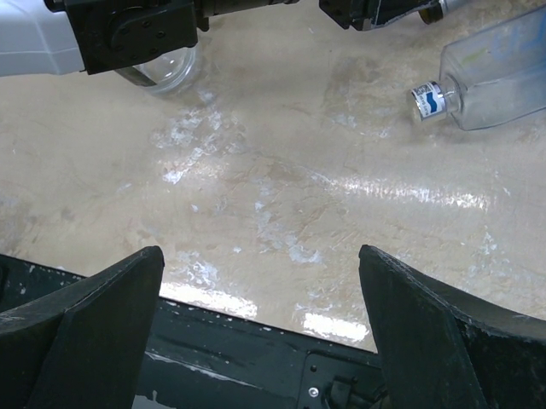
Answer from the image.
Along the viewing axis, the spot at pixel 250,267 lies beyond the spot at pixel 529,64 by twelve centimetres.
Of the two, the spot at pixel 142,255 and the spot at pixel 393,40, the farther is the spot at pixel 393,40.
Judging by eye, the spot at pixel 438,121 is thirty-seven centimetres from the camera.
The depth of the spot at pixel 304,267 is thirty-nine centimetres.
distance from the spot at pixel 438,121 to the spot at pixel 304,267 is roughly twenty centimetres
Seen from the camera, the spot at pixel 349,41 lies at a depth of forty centimetres.
